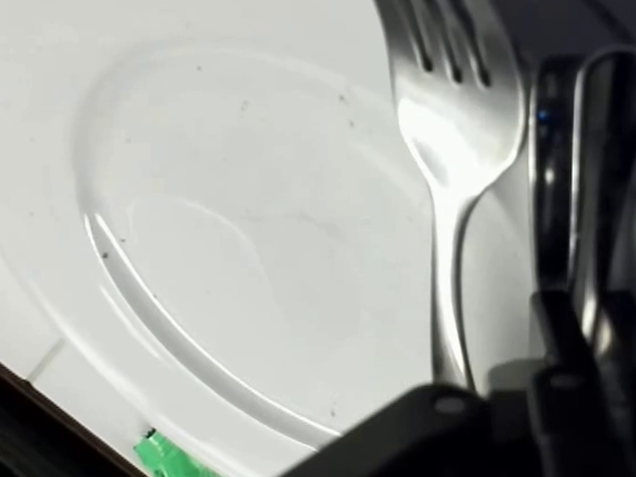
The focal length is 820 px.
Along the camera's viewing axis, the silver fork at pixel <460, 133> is 15 cm out.
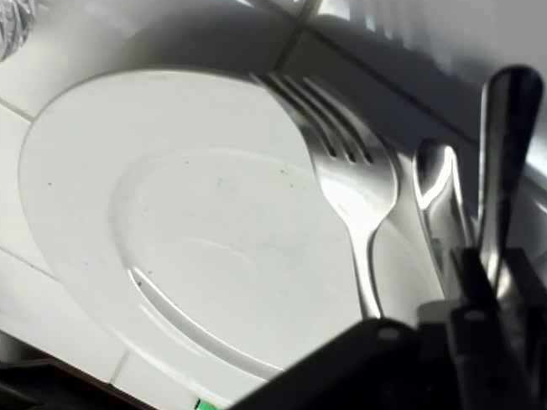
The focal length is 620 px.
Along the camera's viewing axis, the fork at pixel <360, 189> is 19 cm out.
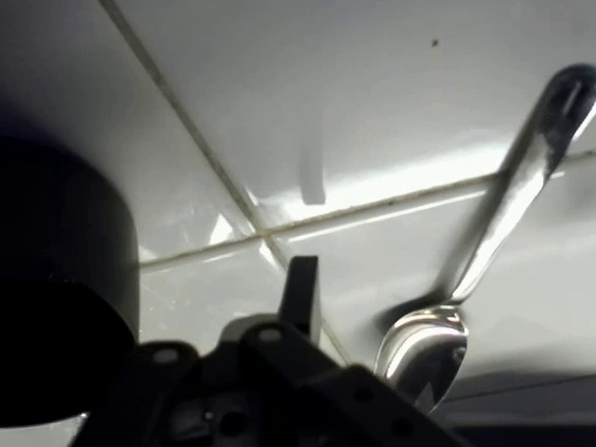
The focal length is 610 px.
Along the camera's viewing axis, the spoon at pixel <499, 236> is 17 cm out.
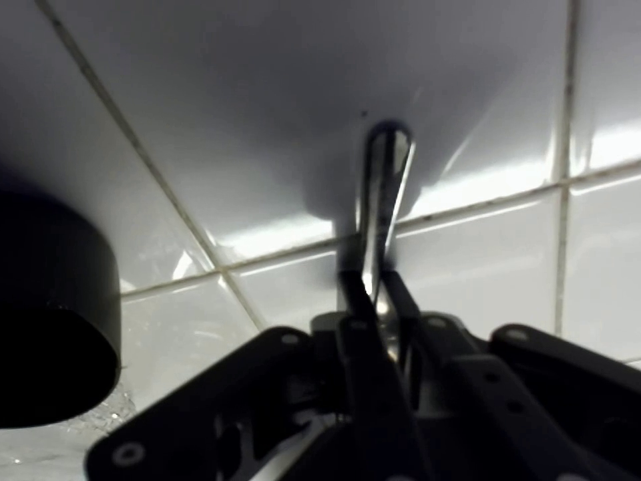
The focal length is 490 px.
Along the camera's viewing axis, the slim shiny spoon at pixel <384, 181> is 14 cm out.
